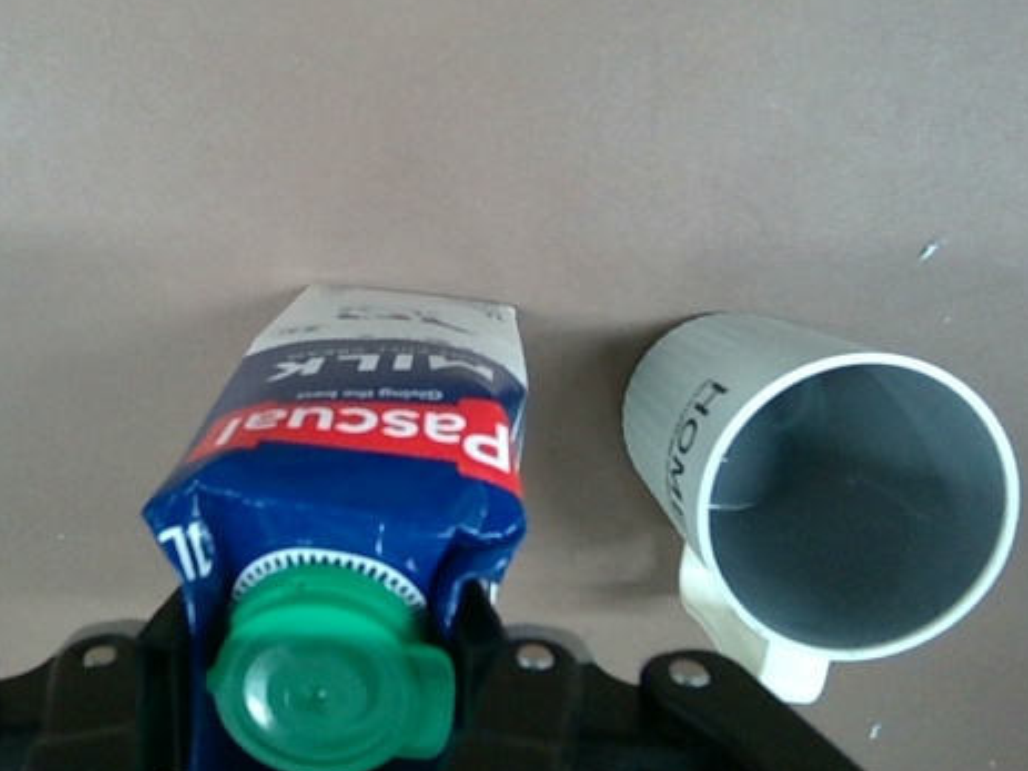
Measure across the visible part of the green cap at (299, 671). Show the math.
Physical span ~ 3.6 cm
Edges: (209, 671), (451, 671)
Apparent span = 451 - 209 = 242 px
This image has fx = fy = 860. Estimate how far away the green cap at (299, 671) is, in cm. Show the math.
Depth = focal length * physical span / apparent span = 860 * 3.6 / 242 = 12.8 cm
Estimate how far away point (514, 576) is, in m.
0.323
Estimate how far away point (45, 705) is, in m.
0.105
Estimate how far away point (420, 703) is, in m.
0.126
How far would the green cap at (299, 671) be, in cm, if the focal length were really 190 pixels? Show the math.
Depth = focal length * physical span / apparent span = 190 * 3.6 / 242 = 2.8 cm
